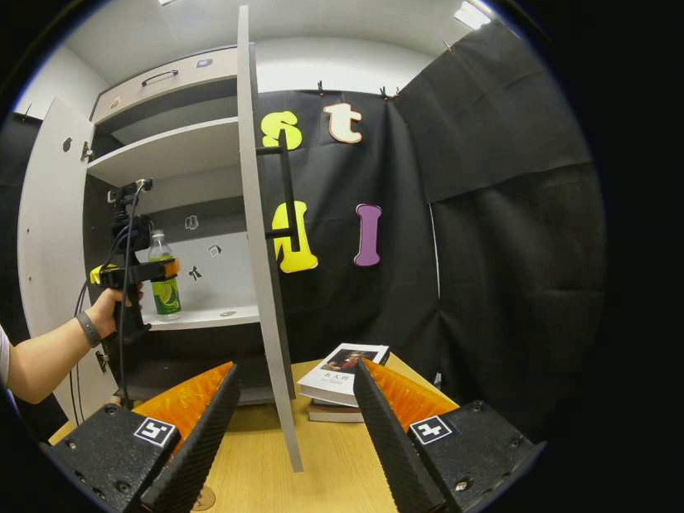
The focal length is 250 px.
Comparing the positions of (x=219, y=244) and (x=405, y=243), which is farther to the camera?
(x=405, y=243)

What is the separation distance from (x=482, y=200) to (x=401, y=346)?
903mm

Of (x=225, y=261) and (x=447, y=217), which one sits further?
(x=447, y=217)

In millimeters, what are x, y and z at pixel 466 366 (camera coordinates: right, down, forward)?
(703, 617, 1065)

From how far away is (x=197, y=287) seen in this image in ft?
2.167

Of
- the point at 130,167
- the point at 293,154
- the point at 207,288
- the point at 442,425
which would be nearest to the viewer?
the point at 442,425

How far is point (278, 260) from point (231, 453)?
0.786m

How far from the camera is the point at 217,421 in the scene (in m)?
0.079

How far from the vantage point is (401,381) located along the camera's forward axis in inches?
4.57

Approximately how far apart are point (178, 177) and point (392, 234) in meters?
0.929

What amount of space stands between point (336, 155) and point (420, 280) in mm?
785

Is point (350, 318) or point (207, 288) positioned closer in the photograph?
point (207, 288)

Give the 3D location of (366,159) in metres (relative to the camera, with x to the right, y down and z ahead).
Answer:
(0.138, -0.533, 1.127)

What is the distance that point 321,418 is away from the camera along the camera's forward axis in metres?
0.459

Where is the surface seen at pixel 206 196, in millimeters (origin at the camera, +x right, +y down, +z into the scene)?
(-399, -219, 666)

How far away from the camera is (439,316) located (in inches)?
49.50

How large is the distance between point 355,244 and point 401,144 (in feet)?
2.337

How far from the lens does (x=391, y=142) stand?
119.2 cm

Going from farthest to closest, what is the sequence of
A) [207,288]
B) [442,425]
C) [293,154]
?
1. [293,154]
2. [207,288]
3. [442,425]

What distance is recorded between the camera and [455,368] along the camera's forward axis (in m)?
1.128

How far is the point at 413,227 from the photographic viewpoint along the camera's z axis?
1205 mm

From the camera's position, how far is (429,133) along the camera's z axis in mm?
1091

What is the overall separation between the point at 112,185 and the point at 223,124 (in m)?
0.469
